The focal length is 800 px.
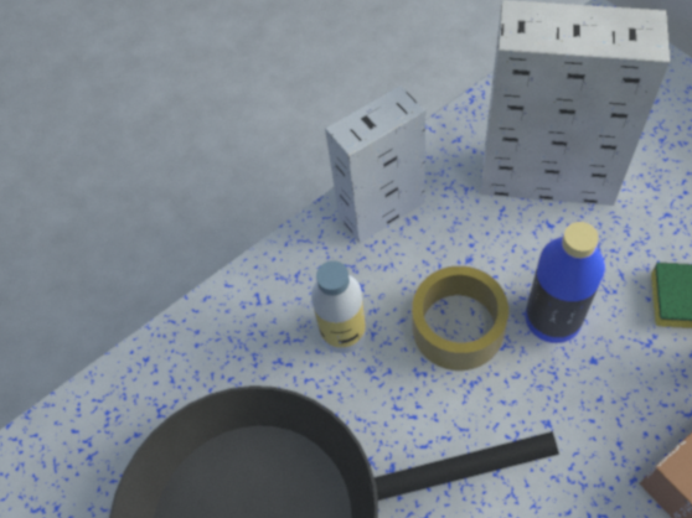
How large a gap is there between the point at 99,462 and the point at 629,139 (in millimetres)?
617

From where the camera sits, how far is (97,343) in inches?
65.52

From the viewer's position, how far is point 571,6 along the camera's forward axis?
0.739m

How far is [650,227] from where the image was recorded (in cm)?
88.6

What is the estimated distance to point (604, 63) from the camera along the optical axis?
2.340ft

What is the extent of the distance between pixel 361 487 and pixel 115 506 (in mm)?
220

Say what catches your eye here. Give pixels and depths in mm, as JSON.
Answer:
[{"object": "box", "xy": [378, 162], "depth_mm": 802}]

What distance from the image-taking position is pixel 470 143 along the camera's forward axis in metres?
0.962

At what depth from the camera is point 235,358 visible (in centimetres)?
84.8

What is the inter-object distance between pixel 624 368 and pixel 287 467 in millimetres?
354

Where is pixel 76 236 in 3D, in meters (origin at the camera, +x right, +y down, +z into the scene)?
(-0.586, -0.050, 1.797)

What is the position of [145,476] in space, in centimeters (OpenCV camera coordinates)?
(-18.6, 20.3, 76.8)

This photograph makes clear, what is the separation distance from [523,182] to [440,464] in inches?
13.34

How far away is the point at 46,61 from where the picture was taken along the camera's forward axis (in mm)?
2063

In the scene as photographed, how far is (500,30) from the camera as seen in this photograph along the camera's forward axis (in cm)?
73.1
